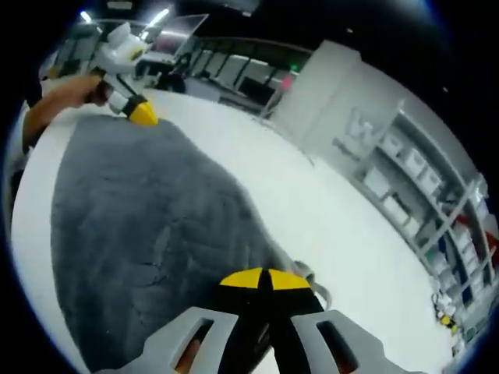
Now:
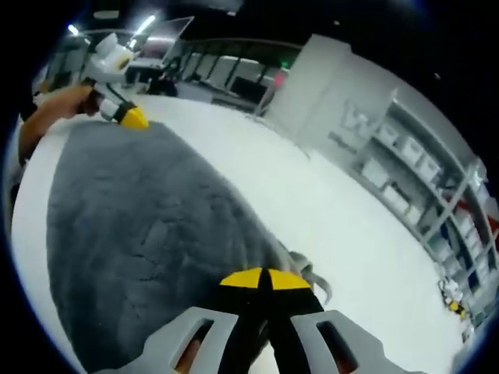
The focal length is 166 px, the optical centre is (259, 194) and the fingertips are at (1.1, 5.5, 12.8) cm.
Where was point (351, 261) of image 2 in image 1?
[350, 270]
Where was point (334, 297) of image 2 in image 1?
[334, 305]
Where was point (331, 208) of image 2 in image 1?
[333, 217]
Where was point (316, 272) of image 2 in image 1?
[318, 281]
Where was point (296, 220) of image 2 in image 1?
[300, 227]
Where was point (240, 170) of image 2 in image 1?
[247, 174]
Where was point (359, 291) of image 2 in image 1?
[357, 300]
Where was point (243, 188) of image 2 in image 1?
[250, 191]
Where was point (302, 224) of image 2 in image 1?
[305, 231]
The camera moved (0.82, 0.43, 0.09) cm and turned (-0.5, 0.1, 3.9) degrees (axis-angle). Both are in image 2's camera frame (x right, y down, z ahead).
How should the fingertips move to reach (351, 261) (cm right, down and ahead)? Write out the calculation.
In image 1: (350, 270)
Lens distortion: too large to triangulate
Depth ~ 20.8 cm
Right of the camera ~ 13.8 cm
Down from the camera ~ 10.2 cm
Offset = (right, down, depth) - fingertips = (13.8, 10.2, 20.8) - (1.1, 5.5, 12.8) = (12.7, 4.7, 8.0) cm
Between the fingers? no
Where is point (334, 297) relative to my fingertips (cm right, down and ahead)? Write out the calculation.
In image 1: (334, 305)
Lens distortion: too large to triangulate
Depth ~ 14.1 cm
Right of the camera ~ 8.1 cm
Down from the camera ~ 11.2 cm
Offset = (right, down, depth) - fingertips = (8.1, 11.2, 14.1) - (1.1, 5.5, 12.8) = (7.0, 5.7, 1.3) cm
Between the fingers? no
